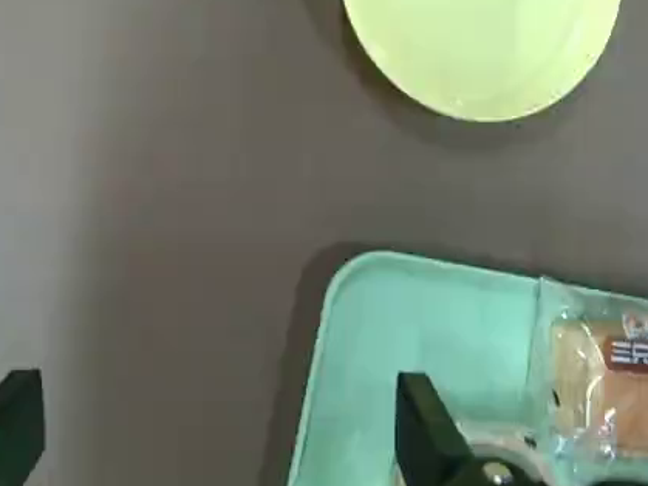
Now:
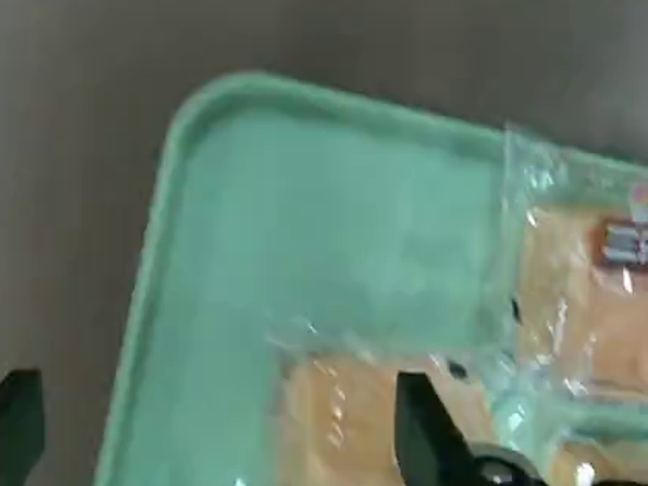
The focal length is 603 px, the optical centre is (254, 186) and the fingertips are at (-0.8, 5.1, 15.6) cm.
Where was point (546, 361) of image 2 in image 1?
[581, 432]
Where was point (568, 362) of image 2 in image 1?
[596, 433]
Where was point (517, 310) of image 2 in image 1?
[557, 398]
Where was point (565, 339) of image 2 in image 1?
[592, 417]
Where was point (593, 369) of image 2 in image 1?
[612, 436]
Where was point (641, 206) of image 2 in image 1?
[630, 327]
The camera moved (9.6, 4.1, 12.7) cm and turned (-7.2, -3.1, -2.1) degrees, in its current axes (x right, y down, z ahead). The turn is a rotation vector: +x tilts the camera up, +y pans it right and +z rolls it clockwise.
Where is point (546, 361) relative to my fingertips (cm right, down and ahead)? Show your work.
In image 1: (581, 432)
Lens distortion: too large to triangulate
Depth by eye ≈ 23.1 cm
Right of the camera = (x − centre x) × depth ÷ focal length = (546 − 254) × 23.1 ÷ 603 = 11.2 cm
Down from the camera = (y − centre y) × depth ÷ focal length = (361 − 186) × 23.1 ÷ 603 = 6.7 cm
Offset = (right, down, depth) − fingertips = (11.2, 6.7, 23.1) − (-0.8, 5.1, 15.6) = (12.0, 1.6, 7.5) cm
Between the fingers? no
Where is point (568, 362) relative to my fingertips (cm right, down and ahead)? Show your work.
In image 1: (596, 433)
Lens distortion: too large to triangulate
Depth by eye ≈ 22.9 cm
Right of the camera ≈ 12.1 cm
Down from the camera ≈ 6.8 cm
Offset = (right, down, depth) − fingertips = (12.1, 6.8, 22.9) − (-0.8, 5.1, 15.6) = (12.9, 1.7, 7.3) cm
Between the fingers? no
